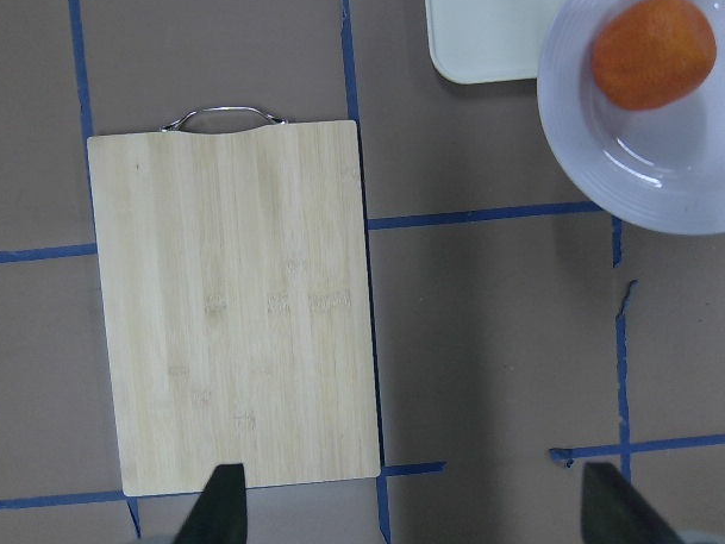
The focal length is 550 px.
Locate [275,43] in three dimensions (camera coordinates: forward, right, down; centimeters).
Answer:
(49.9, -7.8, -20.6)

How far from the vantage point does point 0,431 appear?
52.0cm

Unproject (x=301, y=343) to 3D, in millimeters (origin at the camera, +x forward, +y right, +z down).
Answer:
(513, -57, 67)

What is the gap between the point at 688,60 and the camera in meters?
0.372

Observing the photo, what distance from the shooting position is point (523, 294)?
0.520 meters

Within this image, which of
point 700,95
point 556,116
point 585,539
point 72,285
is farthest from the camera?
point 72,285

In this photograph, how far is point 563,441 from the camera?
532 mm

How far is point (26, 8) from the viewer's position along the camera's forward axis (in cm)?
49.3

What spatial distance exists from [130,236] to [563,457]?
46.1cm

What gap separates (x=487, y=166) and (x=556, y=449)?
11.09 inches

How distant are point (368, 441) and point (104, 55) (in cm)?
42.8

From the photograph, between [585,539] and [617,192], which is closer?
[585,539]

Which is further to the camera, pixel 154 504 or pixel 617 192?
pixel 154 504

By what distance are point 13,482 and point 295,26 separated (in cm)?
50.3

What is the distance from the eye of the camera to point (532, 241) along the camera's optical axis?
516 millimetres

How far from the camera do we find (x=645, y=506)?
0.394 feet

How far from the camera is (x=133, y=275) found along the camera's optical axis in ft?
1.661

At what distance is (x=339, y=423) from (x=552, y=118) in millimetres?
324

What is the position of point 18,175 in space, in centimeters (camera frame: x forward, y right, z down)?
(50.3, -31.3, -8.8)

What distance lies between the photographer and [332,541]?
21.08 inches

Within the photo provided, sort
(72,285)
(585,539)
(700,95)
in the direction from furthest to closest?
(72,285) → (700,95) → (585,539)

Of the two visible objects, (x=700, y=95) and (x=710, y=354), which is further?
(x=710, y=354)

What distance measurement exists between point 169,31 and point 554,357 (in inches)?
18.32
